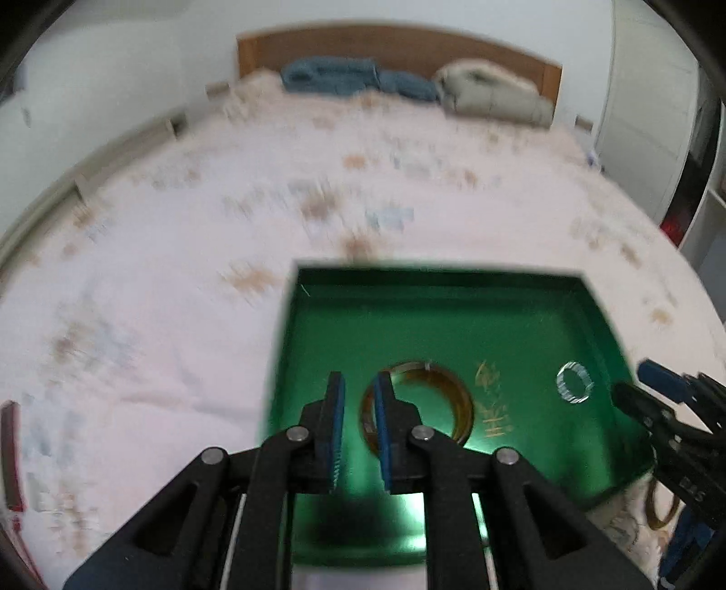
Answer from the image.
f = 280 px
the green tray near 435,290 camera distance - 0.25 meters
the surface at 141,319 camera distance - 0.23 meters
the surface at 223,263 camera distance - 0.28 meters
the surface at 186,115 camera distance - 1.25 meters
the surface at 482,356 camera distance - 0.21 meters
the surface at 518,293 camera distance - 0.25 meters
